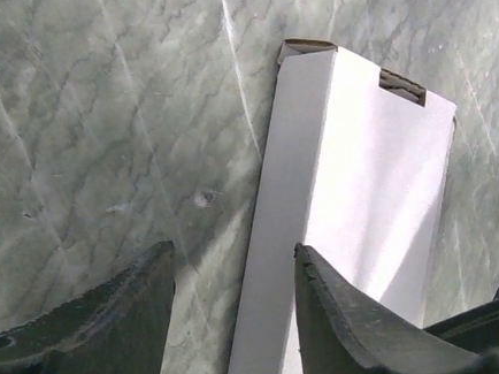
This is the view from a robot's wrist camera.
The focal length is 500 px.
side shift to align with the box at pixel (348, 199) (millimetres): right 39
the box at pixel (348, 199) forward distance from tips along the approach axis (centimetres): 2.4
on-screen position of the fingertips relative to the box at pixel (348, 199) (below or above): below
